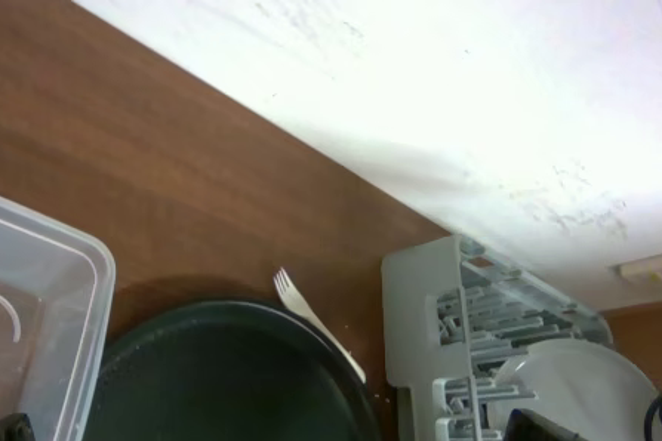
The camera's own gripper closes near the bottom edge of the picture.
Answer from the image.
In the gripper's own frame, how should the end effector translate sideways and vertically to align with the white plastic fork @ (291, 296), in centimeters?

right 2, down 17

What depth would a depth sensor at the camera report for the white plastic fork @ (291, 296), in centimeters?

49

